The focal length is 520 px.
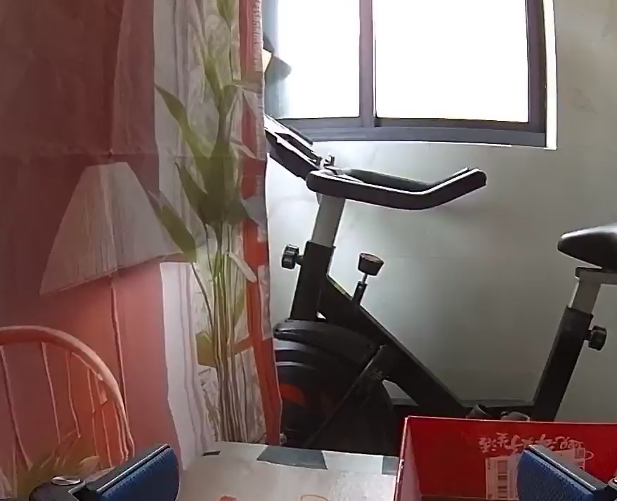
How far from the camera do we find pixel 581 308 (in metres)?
1.00

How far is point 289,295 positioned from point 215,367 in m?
0.47

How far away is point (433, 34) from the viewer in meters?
1.41

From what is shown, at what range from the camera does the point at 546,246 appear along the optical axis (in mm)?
1264

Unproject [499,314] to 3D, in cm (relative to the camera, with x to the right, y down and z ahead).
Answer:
(50.1, 16.1, 131.6)

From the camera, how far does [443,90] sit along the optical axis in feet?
4.72

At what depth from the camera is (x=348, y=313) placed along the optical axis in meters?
1.14

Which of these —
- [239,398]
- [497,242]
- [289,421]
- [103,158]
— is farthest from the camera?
[497,242]

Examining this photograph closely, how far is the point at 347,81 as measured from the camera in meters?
1.51

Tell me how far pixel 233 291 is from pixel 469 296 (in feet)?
2.34

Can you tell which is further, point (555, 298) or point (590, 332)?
point (555, 298)

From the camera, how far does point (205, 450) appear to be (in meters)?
0.78

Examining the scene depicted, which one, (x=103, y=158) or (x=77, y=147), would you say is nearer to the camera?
(x=77, y=147)

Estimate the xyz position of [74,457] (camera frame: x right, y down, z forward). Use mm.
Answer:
(-244, 202, 470)

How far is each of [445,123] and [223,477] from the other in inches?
44.36

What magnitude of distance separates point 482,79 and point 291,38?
587 millimetres

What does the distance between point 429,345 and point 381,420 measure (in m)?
0.32

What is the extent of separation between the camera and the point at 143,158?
60.2 cm

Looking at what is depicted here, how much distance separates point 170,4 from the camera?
0.63 meters

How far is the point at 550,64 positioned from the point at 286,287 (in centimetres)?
91.6

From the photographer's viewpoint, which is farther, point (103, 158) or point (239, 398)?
point (239, 398)

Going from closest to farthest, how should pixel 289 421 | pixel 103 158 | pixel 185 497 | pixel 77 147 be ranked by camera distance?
pixel 77 147
pixel 103 158
pixel 185 497
pixel 289 421

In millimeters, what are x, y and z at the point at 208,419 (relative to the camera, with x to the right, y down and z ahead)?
(-162, 264, 795)
